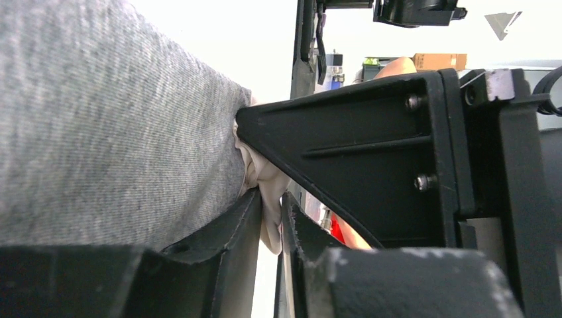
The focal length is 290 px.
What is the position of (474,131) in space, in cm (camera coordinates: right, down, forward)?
(6.6, -1.1, 9.6)

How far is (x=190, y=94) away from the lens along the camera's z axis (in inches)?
3.72

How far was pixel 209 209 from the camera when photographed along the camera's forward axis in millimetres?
120

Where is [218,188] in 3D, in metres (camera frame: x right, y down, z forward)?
(-0.027, 0.011, 0.126)

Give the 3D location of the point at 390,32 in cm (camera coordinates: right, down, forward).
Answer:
(80.8, -94.4, 206.5)

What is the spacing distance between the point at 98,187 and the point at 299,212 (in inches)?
2.61

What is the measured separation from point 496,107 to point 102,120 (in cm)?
10.8

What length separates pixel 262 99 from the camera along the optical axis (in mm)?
174

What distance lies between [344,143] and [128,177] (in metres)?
0.08

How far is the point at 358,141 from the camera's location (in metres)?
0.12

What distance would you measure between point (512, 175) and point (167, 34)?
0.11 m

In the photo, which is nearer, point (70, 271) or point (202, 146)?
point (70, 271)

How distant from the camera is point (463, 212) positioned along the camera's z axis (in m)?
0.09

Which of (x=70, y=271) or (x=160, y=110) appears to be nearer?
(x=70, y=271)

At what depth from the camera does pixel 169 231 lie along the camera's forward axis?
92 millimetres

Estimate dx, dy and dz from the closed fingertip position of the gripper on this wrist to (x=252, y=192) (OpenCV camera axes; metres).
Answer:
(-0.007, -0.003, -0.015)

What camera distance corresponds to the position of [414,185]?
0.355 feet

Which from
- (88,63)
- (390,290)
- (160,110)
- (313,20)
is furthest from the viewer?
(313,20)

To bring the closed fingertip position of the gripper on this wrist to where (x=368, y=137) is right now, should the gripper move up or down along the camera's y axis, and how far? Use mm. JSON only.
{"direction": "up", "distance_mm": 27}

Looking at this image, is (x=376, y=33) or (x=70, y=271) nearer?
(x=70, y=271)

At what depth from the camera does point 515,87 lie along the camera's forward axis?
0.271ft

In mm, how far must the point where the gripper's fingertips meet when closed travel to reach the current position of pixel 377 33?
2276

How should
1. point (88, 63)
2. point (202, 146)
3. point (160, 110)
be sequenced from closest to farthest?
point (88, 63) → point (160, 110) → point (202, 146)

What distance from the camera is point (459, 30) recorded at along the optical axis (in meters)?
1.97

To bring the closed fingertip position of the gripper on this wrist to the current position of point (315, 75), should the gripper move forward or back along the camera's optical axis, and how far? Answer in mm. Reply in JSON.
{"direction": "forward", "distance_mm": 261}

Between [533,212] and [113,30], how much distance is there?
12.3 cm
